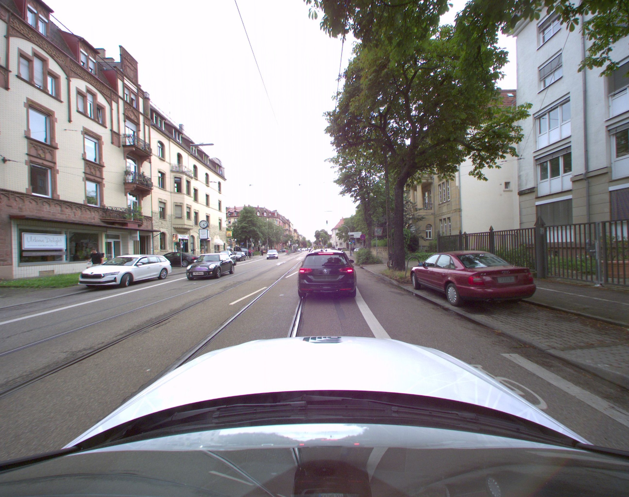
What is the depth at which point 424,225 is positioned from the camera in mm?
28372

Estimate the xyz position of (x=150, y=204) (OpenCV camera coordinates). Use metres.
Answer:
(-18.00, -4.47, 25.18)

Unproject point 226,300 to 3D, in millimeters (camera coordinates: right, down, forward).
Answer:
(-2778, 1596, 7099)

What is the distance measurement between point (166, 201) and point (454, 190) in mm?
32152

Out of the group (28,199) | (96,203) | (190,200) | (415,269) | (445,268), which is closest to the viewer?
(445,268)

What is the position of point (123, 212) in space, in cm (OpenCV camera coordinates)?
(-1779, -309, 2142)

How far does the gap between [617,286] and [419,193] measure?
914 inches

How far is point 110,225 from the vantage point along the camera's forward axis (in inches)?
791

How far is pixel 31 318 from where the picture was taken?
5.86m

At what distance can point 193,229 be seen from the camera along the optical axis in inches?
1330

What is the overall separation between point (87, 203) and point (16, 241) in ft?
19.3

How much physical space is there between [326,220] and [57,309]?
122ft

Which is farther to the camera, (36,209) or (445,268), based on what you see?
(36,209)

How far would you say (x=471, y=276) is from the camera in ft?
18.8

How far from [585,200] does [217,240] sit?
42.8m

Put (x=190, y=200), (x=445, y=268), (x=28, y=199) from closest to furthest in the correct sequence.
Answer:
(x=445, y=268), (x=28, y=199), (x=190, y=200)

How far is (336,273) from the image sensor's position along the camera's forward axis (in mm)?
6425

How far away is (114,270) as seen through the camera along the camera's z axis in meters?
10.9

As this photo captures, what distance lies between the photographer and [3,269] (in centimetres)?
1309

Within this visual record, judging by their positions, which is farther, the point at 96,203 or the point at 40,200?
the point at 96,203

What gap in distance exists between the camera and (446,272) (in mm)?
6555

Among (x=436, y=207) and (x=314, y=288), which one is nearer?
(x=314, y=288)

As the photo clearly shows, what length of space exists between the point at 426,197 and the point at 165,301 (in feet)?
103
